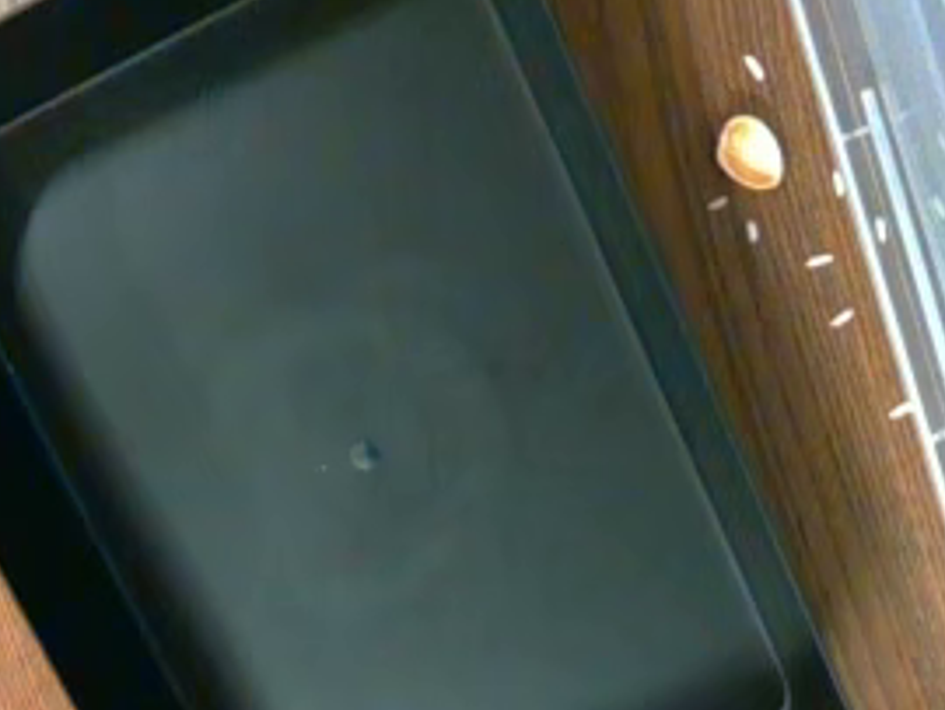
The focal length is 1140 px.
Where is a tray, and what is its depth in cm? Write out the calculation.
Position in the image: (232, 225)
Endpoints: (13, 582), (671, 296)
Size in pixels = √((671 − 13)² + (582 − 296)²) = 717 px
Physical size ≈ 19.4 cm
Distance = focal length × physical size ÷ size in pixels = 1140 × 19.4 ÷ 717 = 30.8 cm
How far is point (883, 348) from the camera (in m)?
0.313
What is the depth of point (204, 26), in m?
0.304
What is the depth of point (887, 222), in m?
0.305
